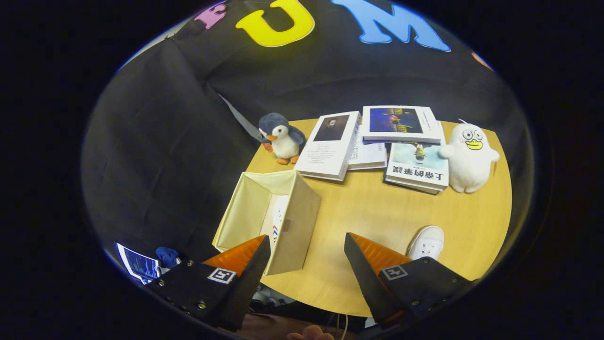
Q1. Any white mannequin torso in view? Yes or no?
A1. No

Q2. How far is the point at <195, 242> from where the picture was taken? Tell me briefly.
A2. About 751 millimeters.

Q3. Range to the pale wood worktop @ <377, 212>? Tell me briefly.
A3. Around 367 millimeters.

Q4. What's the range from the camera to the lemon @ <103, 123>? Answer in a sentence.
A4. I can't find the lemon in this picture.

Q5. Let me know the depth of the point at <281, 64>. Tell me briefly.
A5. Estimated at 476 millimeters.

